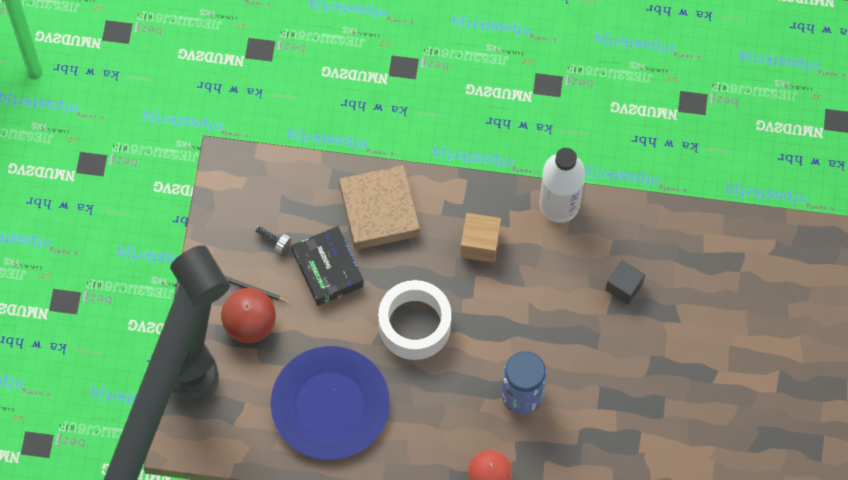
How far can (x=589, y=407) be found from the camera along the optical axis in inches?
146.95

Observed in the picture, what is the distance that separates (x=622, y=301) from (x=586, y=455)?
236 millimetres

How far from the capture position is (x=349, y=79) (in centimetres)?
487.5

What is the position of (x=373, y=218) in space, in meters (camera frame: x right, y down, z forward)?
(-0.073, -0.031, 3.802)

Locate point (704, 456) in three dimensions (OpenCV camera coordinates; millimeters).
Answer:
(393, 303, 3707)

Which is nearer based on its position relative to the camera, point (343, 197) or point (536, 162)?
point (343, 197)

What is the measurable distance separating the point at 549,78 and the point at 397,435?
132.2 centimetres

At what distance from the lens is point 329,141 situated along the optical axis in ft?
15.845

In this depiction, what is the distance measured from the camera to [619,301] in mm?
3790

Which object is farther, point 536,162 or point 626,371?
point 536,162

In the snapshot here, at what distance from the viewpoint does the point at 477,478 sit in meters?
3.645

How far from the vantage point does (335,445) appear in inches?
145.65

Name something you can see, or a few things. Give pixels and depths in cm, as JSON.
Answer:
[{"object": "bolt", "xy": [274, 239], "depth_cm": 380.1}, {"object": "block", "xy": [625, 282], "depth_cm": 375.8}]

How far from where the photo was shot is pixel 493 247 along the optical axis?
376.5 centimetres

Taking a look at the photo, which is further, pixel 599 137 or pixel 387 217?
pixel 599 137

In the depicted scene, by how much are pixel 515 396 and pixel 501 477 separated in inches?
4.45

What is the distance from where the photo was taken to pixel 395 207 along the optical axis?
12.495ft

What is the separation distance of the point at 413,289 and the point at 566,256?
236 millimetres
